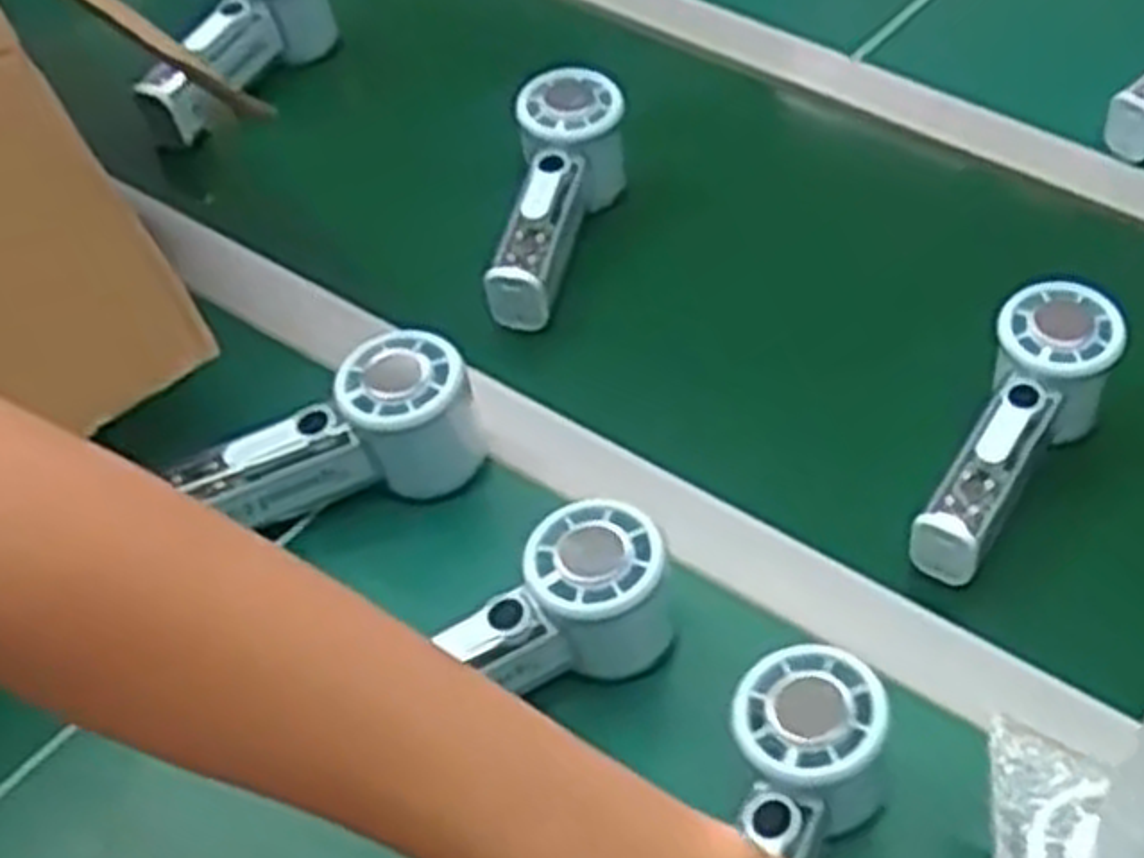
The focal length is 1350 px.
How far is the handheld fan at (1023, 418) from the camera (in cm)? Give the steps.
Opposite edges: (1080, 281), (954, 588)
Actual size ≈ 15.5 cm
Size in pixels = √((1080 - 954)² + (588 - 281)²) = 332 px
Depth = focal length · actual size / size in pixels = 1350 · 15.5 / 332 = 63.0 cm
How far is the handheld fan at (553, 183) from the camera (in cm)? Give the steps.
Opposite edges: (584, 67), (537, 332)
Actual size ≈ 14.9 cm
Size in pixels = √((584 - 537)² + (332 - 67)²) = 269 px
Depth = focal length · actual size / size in pixels = 1350 · 14.9 / 269 = 74.8 cm
